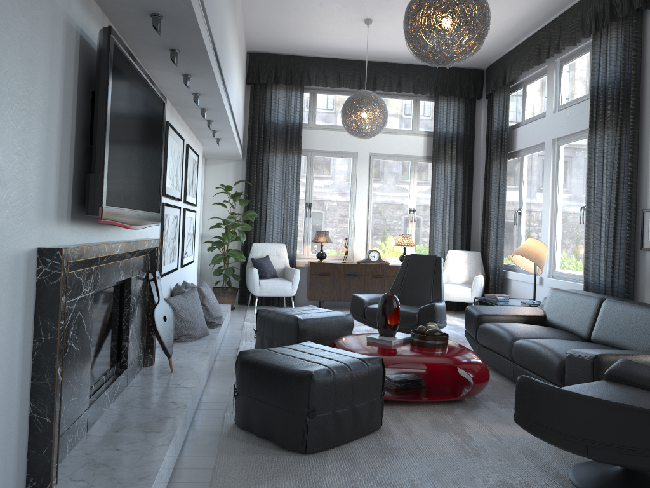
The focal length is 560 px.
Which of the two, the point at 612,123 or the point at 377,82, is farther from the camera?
the point at 377,82

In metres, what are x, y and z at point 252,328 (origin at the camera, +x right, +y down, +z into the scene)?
(-0.72, 1.06, 5.58)

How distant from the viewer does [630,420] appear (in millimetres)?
1996

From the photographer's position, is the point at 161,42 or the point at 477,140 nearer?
the point at 161,42

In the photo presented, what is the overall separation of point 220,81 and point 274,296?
11.6ft

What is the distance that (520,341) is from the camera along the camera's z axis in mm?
3707

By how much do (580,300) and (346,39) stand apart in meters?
4.12

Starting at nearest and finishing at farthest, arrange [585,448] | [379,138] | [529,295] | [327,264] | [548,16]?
[585,448] → [548,16] → [529,295] → [327,264] → [379,138]

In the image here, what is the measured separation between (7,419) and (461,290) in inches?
231

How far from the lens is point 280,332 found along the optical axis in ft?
13.7

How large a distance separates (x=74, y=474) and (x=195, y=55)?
2.00 meters

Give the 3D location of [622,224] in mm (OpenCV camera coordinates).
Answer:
(2456, 26, 4645)

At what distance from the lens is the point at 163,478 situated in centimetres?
204

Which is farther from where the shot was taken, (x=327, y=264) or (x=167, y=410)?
(x=327, y=264)

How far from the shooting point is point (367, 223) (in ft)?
25.0

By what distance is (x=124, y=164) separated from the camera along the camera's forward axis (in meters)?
2.36

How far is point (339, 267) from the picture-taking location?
23.2ft

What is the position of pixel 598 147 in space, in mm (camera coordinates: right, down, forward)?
(2429, -660, 5000)

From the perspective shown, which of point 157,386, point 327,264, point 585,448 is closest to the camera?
point 585,448

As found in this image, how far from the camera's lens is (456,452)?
2.62m

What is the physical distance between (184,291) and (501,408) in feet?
8.21

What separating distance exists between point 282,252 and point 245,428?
449cm

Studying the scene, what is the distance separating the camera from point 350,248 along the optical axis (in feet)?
24.8
